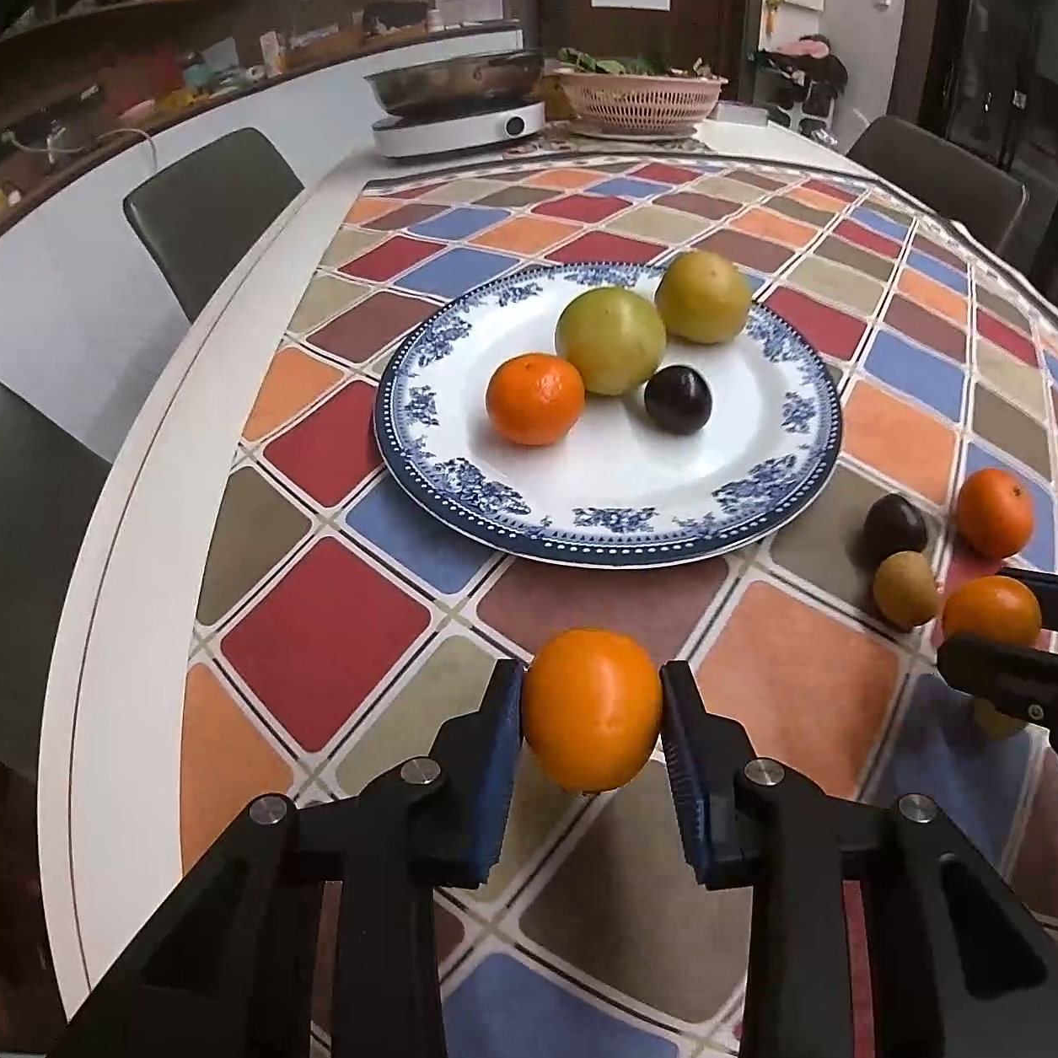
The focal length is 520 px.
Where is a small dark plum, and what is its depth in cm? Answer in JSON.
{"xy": [679, 403], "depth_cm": 20.6}
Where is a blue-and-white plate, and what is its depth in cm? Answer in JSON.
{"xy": [622, 494], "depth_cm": 19.8}
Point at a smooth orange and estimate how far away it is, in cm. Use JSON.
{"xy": [589, 688], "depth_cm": 10.4}
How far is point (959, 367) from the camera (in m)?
0.27
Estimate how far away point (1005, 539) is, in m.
0.17
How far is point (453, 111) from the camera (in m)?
0.48
